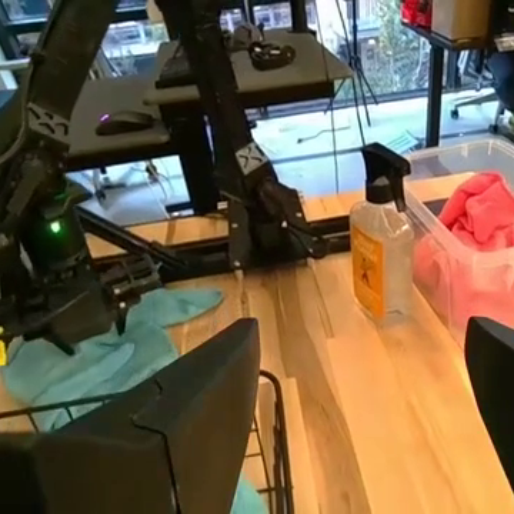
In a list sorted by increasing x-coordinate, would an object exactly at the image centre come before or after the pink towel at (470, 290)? before
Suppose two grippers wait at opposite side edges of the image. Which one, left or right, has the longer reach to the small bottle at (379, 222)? left
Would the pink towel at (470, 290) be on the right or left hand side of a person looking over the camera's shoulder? right
